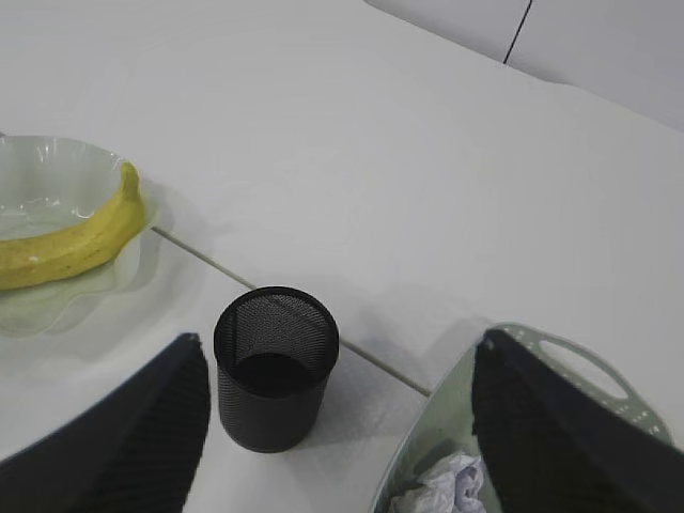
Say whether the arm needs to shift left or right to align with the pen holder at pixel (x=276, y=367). Left.
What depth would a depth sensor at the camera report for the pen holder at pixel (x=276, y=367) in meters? 0.439 m.
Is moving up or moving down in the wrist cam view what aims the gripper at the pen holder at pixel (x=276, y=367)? Down.
